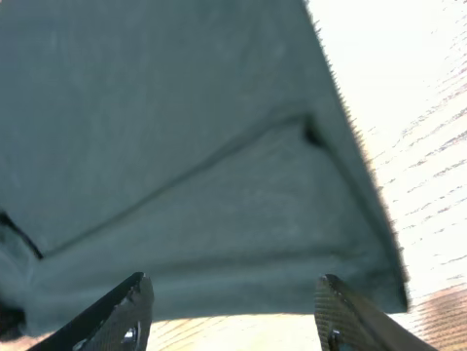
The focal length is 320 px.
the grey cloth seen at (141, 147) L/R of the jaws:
left
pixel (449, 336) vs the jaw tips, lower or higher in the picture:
lower
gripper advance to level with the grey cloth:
18.3 cm
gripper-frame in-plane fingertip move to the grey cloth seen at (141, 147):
left by 7.9 cm, down by 2.1 cm
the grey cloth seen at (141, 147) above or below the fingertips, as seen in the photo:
above
